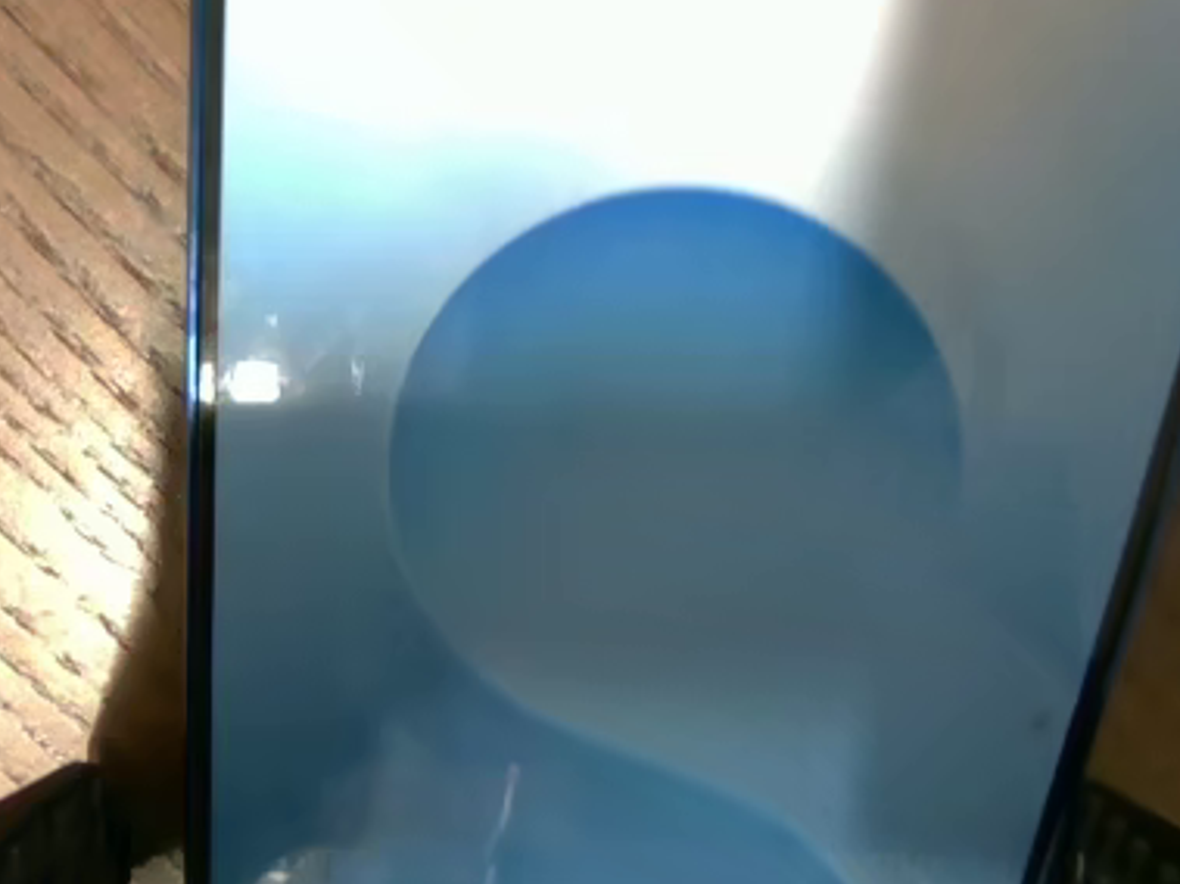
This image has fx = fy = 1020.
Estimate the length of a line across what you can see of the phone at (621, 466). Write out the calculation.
True size: about 8.4 cm
Edge pixels: (194, 466), (1169, 466)
Apparent size = 1169 - 194 = 975 px
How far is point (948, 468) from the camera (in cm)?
8.5
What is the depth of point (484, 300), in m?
0.081
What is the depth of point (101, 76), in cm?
7.8
